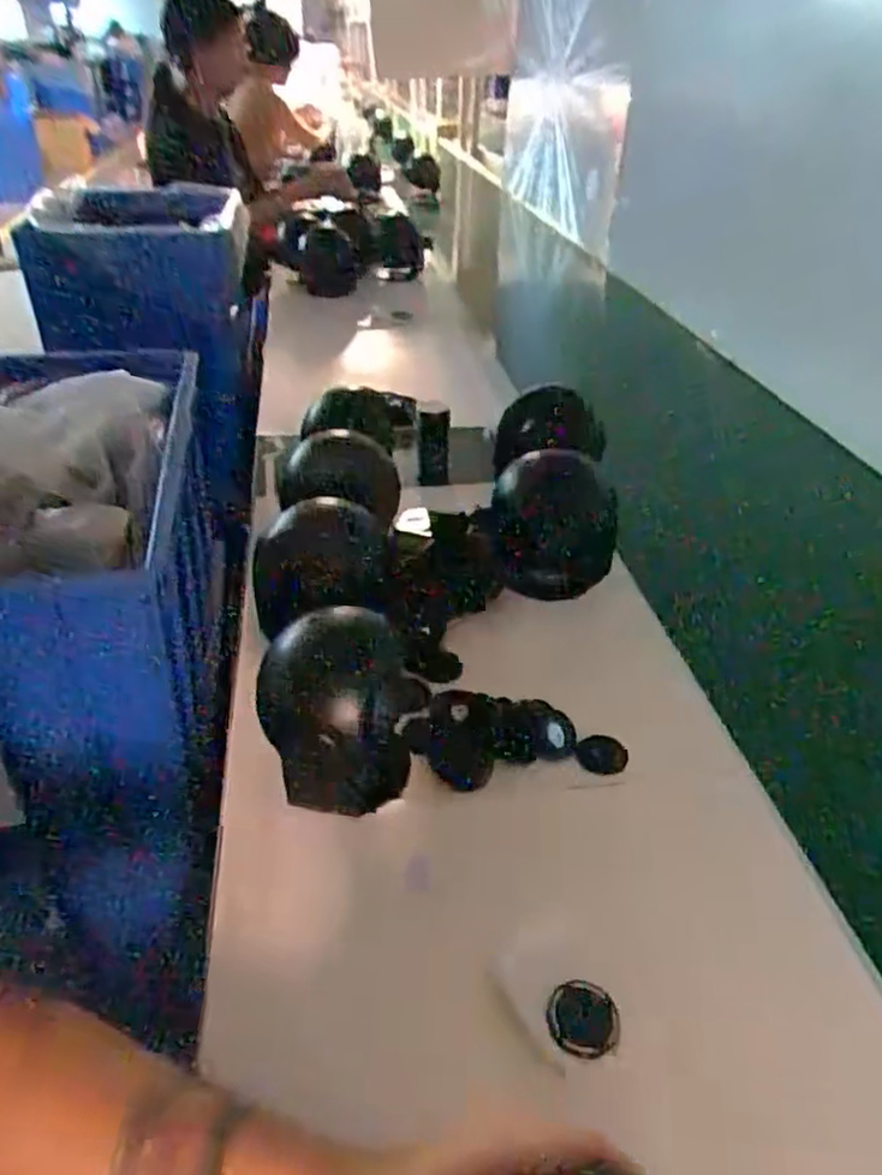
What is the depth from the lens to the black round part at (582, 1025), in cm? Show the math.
Opposite edges: (582, 979), (583, 1060)
Actual size parallel to the image plane ~ 4.4 cm
Size in pixels = sqrt((583 - 582)**2 + (1060 - 979)**2) = 81 px
Focal length ~ 800 px
Depth = focal length * actual size / size in pixels = 800 * 4.4 / 81 = 43.5 cm
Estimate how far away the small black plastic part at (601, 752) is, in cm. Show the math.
Opposite edges: (574, 755), (629, 755)
Actual size parallel to the image plane ~ 4.0 cm
Size in pixels = 629 - 574 = 55 px
Depth = focal length * actual size / size in pixels = 800 * 4.0 / 55 = 58.2 cm
